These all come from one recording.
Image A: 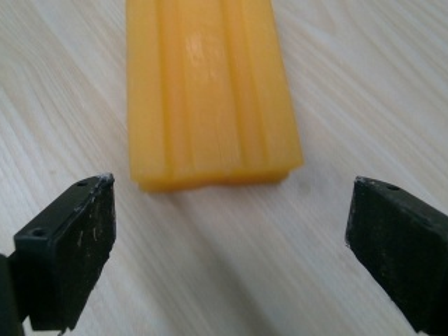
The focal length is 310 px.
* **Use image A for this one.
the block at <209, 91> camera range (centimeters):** 13
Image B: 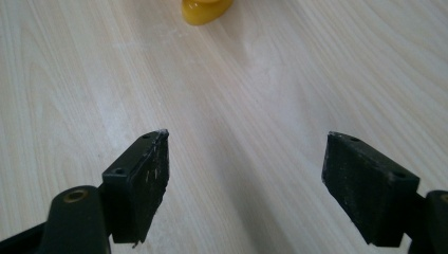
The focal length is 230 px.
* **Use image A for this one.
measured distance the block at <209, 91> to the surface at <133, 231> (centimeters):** 7
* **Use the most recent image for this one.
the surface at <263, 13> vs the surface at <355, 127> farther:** surface at <263, 13>
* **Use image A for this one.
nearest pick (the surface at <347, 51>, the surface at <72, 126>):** surface at <72, 126>
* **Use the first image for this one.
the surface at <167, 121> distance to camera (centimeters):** 13
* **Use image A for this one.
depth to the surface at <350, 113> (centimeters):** 17
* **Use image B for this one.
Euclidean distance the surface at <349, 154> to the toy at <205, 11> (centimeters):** 16
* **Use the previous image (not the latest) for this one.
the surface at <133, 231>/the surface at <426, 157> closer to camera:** surface at <133, 231>
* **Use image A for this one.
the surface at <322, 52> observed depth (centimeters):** 18
